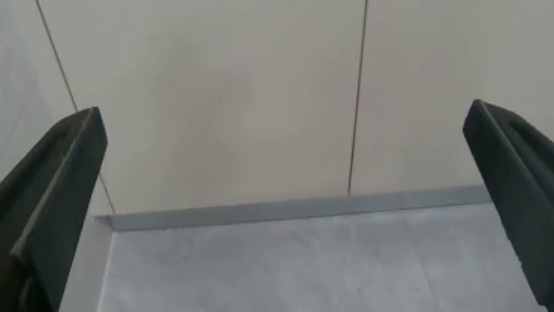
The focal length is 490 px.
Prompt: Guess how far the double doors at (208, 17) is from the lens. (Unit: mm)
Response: 578 millimeters.

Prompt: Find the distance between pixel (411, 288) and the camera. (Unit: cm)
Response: 82.7 centimeters.

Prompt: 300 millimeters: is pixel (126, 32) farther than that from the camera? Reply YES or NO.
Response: YES.

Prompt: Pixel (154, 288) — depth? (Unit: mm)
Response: 816 millimeters.

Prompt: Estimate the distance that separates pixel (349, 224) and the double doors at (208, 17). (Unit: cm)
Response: 48.9 centimeters.

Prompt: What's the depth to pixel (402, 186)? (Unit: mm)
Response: 829 millimeters.

